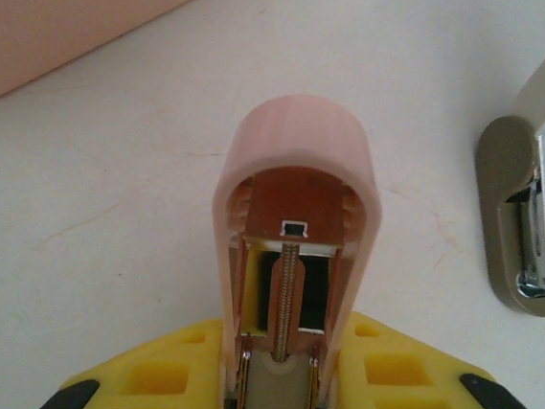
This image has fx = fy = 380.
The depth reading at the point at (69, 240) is 116 millimeters.
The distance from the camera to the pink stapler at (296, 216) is 67 millimeters.
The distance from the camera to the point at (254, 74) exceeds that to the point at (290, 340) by 48 millimeters.
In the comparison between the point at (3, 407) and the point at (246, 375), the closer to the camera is the point at (246, 375).
